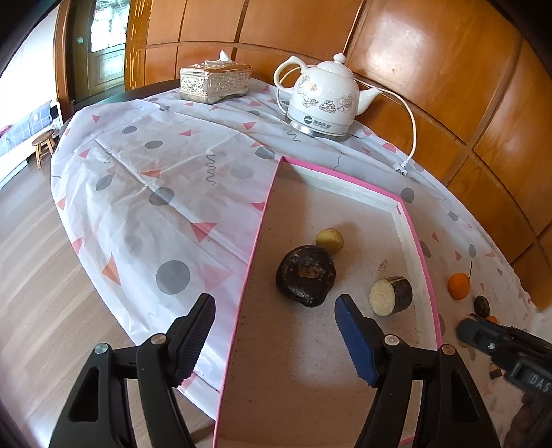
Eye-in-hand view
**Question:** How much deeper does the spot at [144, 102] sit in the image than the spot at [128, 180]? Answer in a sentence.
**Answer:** The offset in depth of the spot at [144, 102] relative to the spot at [128, 180] is 16.9 cm.

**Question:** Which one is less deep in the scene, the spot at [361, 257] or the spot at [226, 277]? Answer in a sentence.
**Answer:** Of the spot at [361, 257] and the spot at [226, 277], the camera is closer to the spot at [226, 277].

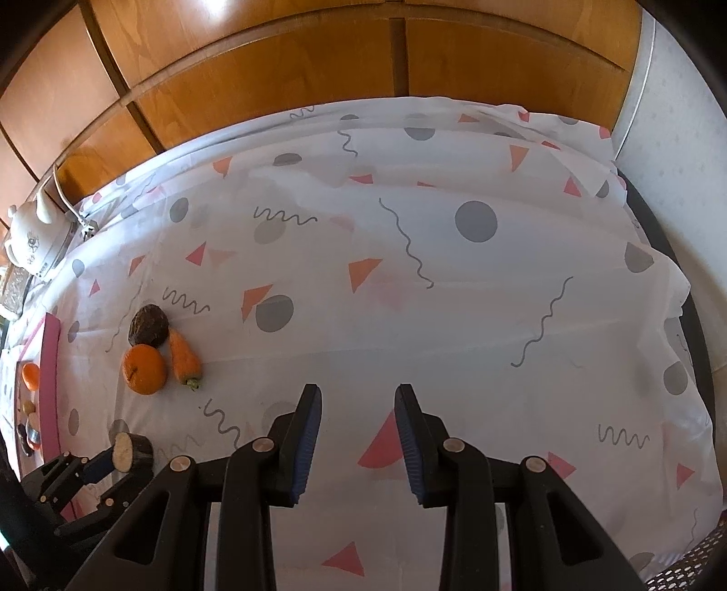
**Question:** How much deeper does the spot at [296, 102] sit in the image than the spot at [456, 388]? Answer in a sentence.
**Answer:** The offset in depth of the spot at [296, 102] relative to the spot at [456, 388] is 12.8 cm.

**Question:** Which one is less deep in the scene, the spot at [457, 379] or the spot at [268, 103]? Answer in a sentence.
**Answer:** Of the spot at [457, 379] and the spot at [268, 103], the camera is closer to the spot at [457, 379].

